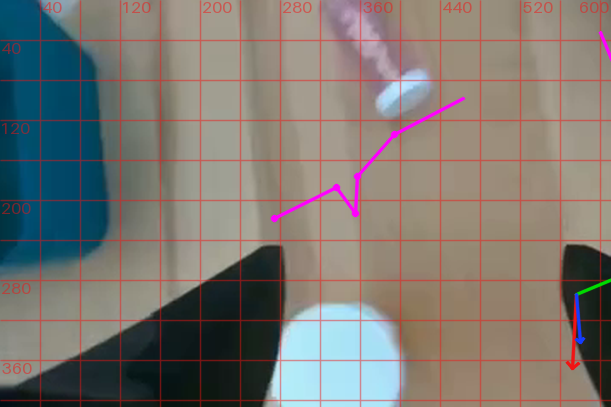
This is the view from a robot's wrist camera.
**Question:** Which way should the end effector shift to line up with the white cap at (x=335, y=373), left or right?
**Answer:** left

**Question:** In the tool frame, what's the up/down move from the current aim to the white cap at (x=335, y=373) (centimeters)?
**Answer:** down by 7.0 cm

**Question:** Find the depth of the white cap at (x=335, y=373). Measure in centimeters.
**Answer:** 18.5 cm

